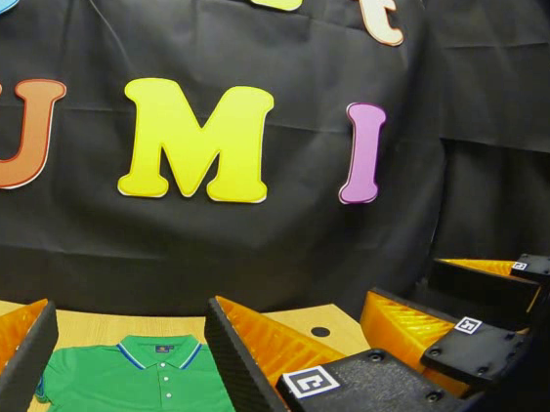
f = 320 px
deeper object, the surface at (189, 5) vs the surface at (4, 379)	The surface at (189, 5).
the table at pixel (93, 327) distance from viewpoint	22 inches.
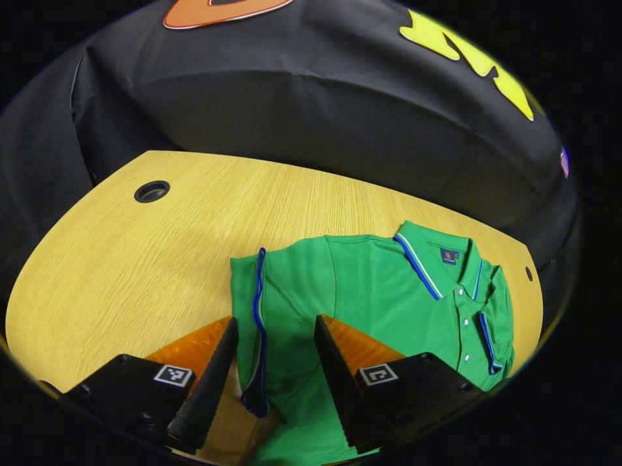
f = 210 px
deeper object, the green polo shirt at pixel (385, 291) vs the surface at (311, 153)	The surface at (311, 153).
the wooden table at pixel (126, 272) distance from viewpoint	5 inches.
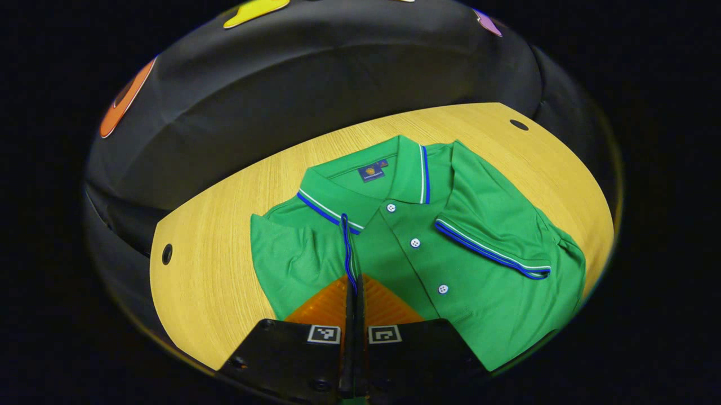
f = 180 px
deeper object, the surface at (496, 271) vs the wooden worktop at pixel (225, 235)	The wooden worktop at pixel (225, 235).
the green polo shirt at pixel (479, 304) distance from viewpoint	4 inches.
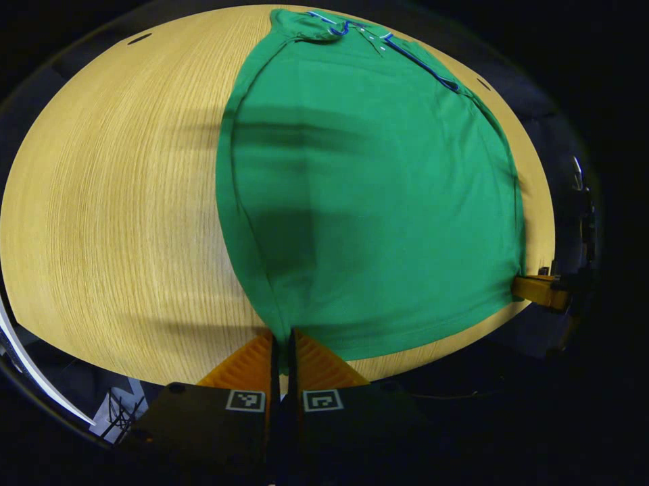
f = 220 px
the bare wooden table at pixel (112, 202) distance from viewpoint	4 inches.
